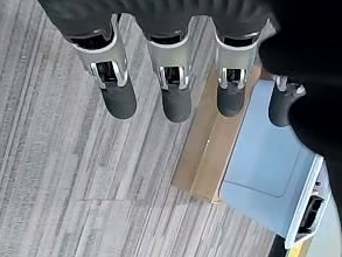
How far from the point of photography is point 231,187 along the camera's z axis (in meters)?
0.882

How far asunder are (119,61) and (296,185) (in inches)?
27.46

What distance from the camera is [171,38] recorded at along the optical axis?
0.147 m

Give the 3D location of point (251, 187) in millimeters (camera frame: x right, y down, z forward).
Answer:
(192, 140, 848)

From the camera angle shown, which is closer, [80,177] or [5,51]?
[5,51]

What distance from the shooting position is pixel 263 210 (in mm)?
820

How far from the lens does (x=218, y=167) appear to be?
2.937 feet

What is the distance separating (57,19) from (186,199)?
0.966 m

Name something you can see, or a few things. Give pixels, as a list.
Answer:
- box [274, 167]

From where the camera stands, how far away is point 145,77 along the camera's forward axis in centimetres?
76.6

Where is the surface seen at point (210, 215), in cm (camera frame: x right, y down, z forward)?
(13.5, 29.6, 121.2)

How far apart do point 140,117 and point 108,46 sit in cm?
65.5

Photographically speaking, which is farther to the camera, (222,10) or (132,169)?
(132,169)

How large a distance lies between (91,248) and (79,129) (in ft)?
0.947

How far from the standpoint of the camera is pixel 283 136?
0.811m

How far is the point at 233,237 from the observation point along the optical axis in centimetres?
146.6

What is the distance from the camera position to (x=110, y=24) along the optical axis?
0.127 m

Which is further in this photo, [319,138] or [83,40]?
[83,40]
